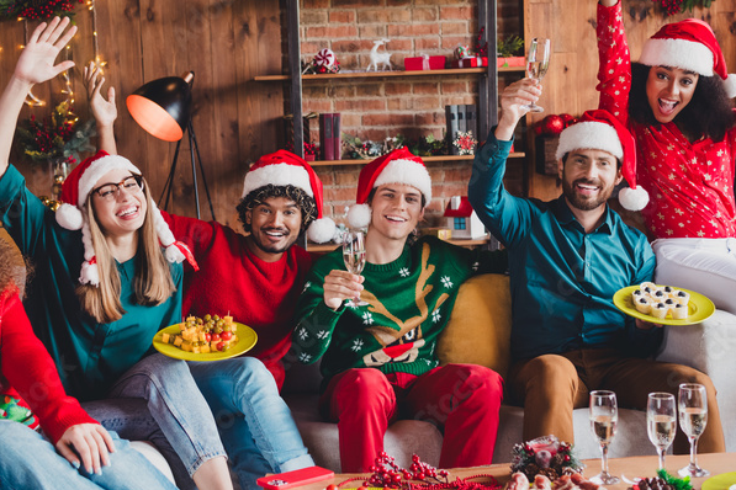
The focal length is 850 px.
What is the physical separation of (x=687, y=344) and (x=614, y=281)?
27 cm

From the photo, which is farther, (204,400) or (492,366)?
(492,366)

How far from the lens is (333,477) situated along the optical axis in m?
1.70

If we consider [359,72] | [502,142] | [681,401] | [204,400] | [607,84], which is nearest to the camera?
[681,401]

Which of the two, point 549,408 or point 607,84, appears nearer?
point 549,408

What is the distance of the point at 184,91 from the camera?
371 centimetres

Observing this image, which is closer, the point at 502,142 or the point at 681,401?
the point at 681,401

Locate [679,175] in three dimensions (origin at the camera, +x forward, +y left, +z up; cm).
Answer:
(281, -100, 23)

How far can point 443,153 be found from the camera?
444 centimetres

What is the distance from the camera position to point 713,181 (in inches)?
112

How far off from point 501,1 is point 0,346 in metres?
3.40

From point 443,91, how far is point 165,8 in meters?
1.52

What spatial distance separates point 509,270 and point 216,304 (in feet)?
2.82

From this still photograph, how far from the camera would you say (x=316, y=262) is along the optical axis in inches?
94.8

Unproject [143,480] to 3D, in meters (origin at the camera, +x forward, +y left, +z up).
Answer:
(1.72, 0.46, -0.48)

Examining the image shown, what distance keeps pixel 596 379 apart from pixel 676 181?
0.80 m

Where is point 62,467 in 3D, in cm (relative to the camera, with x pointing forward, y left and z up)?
(163, 59, -43)

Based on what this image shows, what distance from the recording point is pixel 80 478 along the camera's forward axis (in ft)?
5.42

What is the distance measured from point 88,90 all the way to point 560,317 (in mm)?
2868

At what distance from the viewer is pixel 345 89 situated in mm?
4527

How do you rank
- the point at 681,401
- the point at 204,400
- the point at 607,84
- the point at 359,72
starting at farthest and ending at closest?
the point at 359,72 → the point at 607,84 → the point at 204,400 → the point at 681,401

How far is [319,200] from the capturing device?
8.83 feet

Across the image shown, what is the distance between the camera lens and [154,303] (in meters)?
2.28
